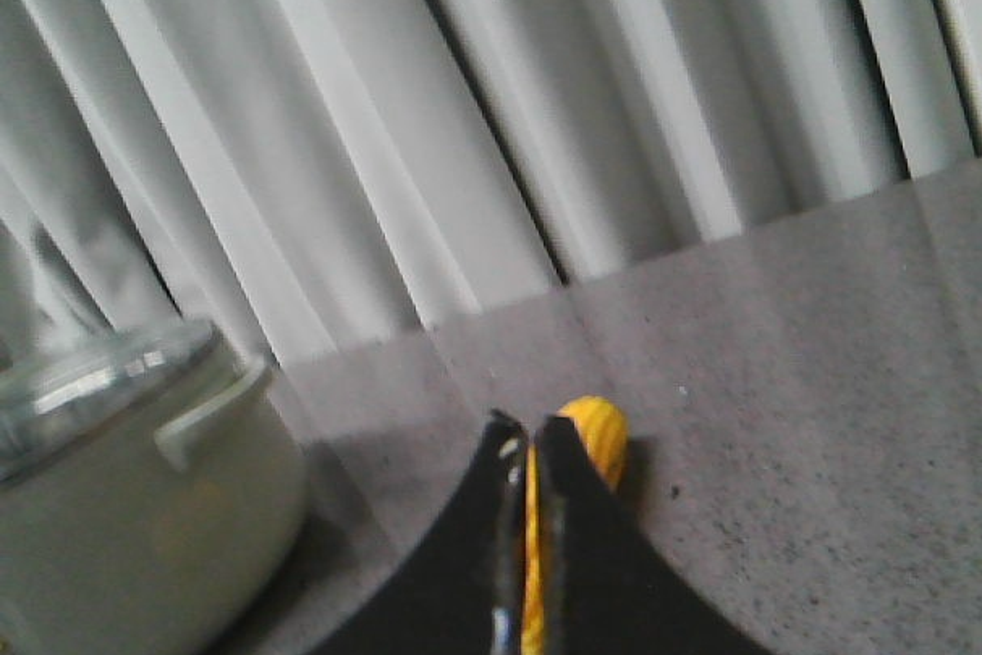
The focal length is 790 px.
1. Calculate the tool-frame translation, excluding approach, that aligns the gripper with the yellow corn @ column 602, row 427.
right by 4.2 centimetres and down by 14.6 centimetres
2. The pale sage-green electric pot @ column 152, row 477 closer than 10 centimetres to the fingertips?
no
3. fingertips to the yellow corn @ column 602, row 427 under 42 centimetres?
yes
